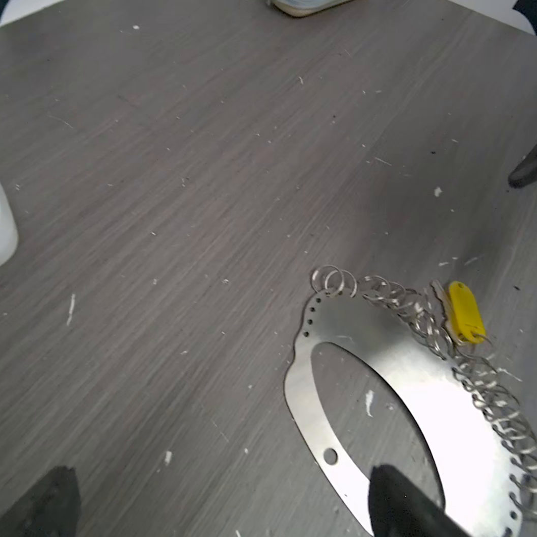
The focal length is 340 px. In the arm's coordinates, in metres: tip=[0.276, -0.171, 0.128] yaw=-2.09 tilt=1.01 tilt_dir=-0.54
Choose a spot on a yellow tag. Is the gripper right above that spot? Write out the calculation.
Yellow tag: at (467, 321)
Spot straight below the gripper: (209, 501)
Error right in the picture ≈ 0.193 m
Error up in the picture ≈ 0.108 m
Picture right, in the arm's axes = (cos(yaw), sin(yaw)) = (cos(-2.09), sin(-2.09)) = (-0.496, -0.868)
Picture up, in the arm's axes = (-sin(yaw), cos(yaw)) = (0.868, -0.496)
Move = error right × picture right + error up × picture up = 0.193 × (-0.496, -0.868) + 0.108 × (0.868, -0.496) = (-0.002, -0.221) m
Goal = tip + move = (0.276, -0.171) + (-0.002, -0.221) = (0.274, -0.392) m
Distance to move = √((-0.002)² + (-0.221)²) = 0.221 m
Lined up (within 0.02 m)? 0.221 ≥ 0.02, so no
